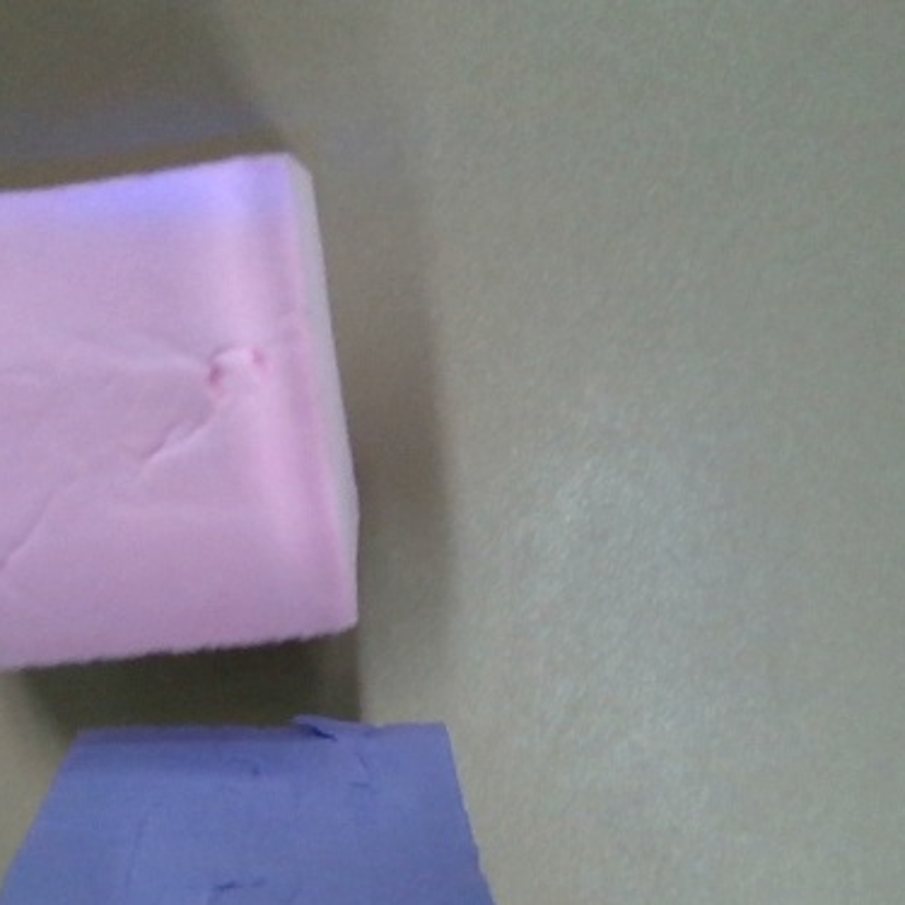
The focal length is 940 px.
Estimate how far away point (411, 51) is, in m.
0.161
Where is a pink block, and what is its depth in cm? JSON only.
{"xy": [102, 380], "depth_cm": 12.4}
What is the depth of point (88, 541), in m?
0.130
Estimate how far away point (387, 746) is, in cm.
15.2
